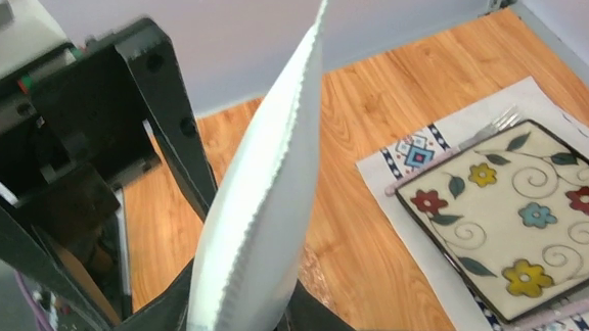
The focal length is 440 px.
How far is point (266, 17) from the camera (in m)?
0.715
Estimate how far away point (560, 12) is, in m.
0.653
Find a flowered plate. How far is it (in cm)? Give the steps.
Pixel: (534, 224)
Endpoints: (492, 137), (576, 287)
Size in the image = sqrt((576 - 492)**2 + (287 - 137)**2) = 172 px
Real size ~ 21.6 cm
Distance from the camera = focal length * real size / size in the image = 440 * 21.6 / 172 = 55.3 cm
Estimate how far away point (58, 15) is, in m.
0.647
